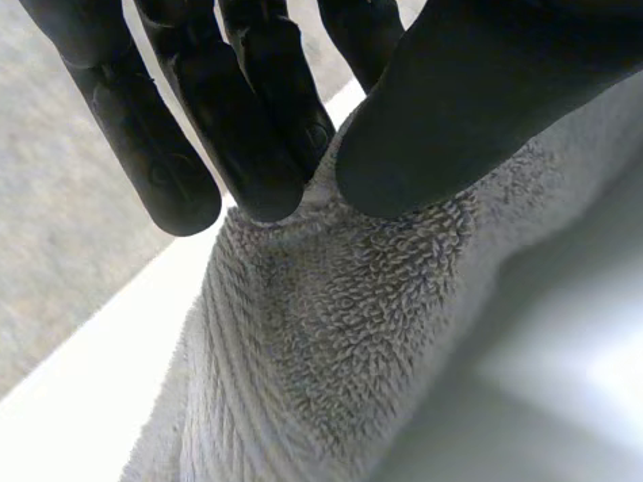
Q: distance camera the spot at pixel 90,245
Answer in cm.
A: 64.5 cm
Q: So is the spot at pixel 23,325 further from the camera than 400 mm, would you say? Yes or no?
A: yes
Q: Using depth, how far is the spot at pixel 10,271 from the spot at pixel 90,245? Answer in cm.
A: 8.9 cm
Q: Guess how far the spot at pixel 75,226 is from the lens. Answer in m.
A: 0.635 m
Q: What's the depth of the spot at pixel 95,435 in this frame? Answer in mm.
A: 473 mm
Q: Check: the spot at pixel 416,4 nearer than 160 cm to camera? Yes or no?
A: yes
